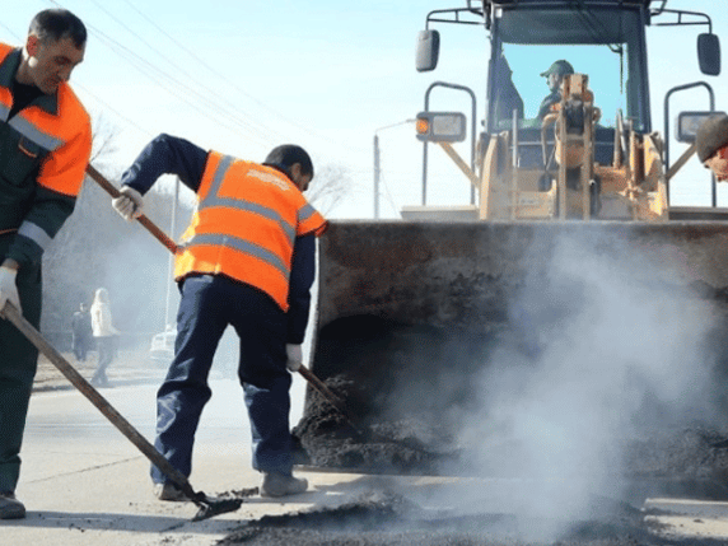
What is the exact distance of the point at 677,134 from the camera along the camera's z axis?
7965 millimetres

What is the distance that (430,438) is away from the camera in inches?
222

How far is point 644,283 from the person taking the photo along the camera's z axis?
239 inches

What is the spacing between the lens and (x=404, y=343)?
6.19m

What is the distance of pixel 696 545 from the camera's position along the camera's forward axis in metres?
4.05

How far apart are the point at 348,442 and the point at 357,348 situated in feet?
2.18

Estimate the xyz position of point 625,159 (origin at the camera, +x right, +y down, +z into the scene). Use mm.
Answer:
(1800, -782, 8081)

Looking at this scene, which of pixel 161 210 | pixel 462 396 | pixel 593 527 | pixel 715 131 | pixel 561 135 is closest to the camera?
pixel 593 527

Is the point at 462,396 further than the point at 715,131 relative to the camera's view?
Yes

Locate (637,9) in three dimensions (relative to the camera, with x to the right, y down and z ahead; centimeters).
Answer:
(196, -189, 845)

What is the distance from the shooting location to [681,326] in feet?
19.8

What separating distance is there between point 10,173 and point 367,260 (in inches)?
82.8

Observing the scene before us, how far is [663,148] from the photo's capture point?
790cm

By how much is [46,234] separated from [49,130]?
402 mm

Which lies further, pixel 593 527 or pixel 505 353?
pixel 505 353

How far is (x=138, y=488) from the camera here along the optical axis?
5517 mm

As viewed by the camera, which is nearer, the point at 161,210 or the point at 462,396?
the point at 462,396

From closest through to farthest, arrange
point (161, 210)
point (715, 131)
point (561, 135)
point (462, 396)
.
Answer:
point (715, 131)
point (462, 396)
point (561, 135)
point (161, 210)

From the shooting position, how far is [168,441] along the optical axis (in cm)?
512

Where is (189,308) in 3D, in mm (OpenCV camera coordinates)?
(-746, 158, 5263)

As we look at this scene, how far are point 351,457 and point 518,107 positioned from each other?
155 inches

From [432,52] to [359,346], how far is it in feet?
8.94

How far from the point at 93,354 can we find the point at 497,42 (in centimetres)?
2261
